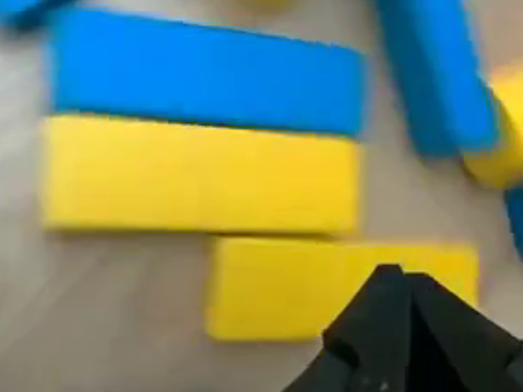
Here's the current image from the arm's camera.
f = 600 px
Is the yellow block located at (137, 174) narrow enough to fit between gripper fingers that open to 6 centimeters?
yes

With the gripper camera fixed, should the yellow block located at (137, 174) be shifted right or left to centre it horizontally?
right

